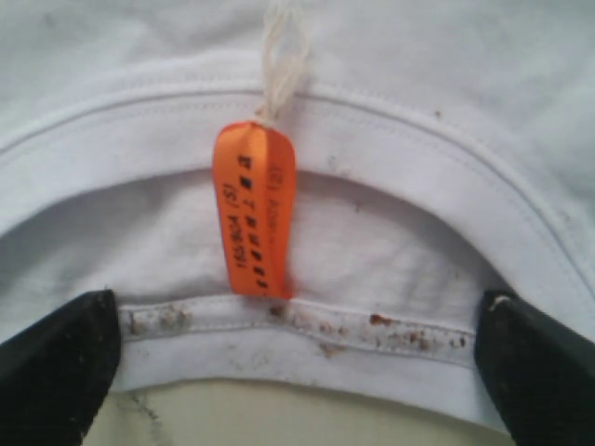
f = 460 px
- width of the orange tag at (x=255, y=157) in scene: 0.016 m
